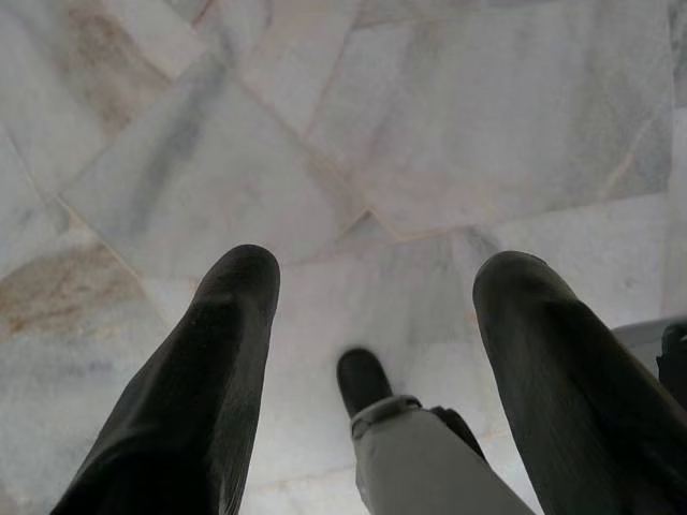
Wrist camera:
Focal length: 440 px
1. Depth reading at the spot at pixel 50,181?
65.4 cm
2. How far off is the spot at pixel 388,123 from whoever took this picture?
67.7 cm
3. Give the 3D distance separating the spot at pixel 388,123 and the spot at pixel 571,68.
31.1 cm
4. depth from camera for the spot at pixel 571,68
69.3 cm
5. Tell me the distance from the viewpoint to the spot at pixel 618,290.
68.7 cm
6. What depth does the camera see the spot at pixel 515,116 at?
68.6 cm
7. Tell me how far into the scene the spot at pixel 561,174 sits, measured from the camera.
68.7 cm
